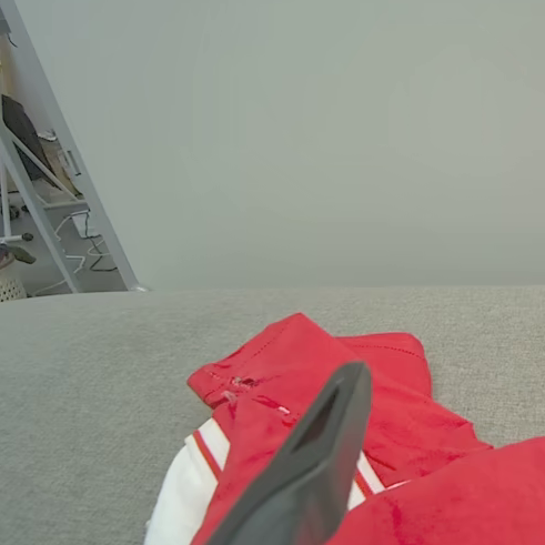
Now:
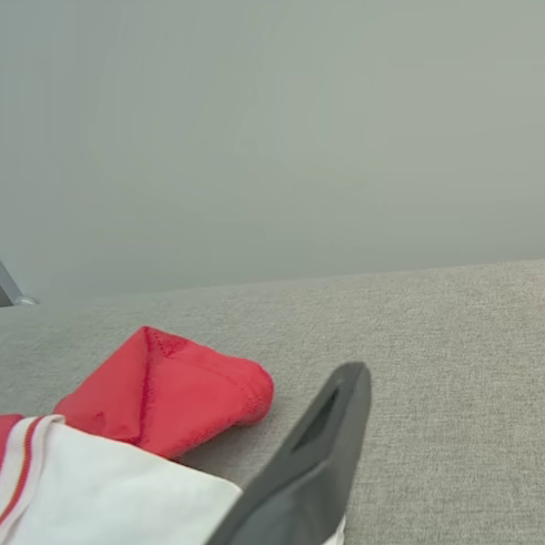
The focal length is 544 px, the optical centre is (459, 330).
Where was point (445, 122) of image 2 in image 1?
[538, 154]
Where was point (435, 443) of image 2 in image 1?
[543, 427]
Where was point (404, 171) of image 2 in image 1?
[495, 196]
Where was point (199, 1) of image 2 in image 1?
[330, 37]
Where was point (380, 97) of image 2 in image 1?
[480, 128]
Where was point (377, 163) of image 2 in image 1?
[471, 187]
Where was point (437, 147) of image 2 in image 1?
[528, 176]
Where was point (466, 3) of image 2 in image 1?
out of view
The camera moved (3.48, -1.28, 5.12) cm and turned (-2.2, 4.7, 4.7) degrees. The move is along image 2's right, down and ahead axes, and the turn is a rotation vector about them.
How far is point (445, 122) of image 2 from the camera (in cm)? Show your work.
Match in image 1: (538, 154)
Lens distortion: small
Corrected for the turn = (538, 154) rotated by (2.2, -4.7, -4.7) degrees = (478, 128)
Parallax in x = 478 - 445 = 33 px
Pixels from centre = 478 - 459 = 19 px
Depth = (focal length × move right - pixels from centre × move ahead) / parallax = (544 × 3.48 - 19 × 5.12) / 33 = (1893.12 - 97.28) / 33 = 1795.84 / 33 = 54.4 cm
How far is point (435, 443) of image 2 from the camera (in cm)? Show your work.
Match in image 1: (543, 427)
Lens distortion: small
Corrected for the turn = (543, 427) rotated by (2.2, -4.7, -4.7) degrees = (504, 399)
Parallax in x = 504 - 435 = 69 px
Pixels from centre = 504 - 459 = 45 px
Depth = (focal length × move right - pixels from centre × move ahead) / parallax = (544 × 3.48 - 45 × 5.12) / 69 = (1893.12 - 230.4) / 69 = 1662.72 / 69 = 24.1 cm
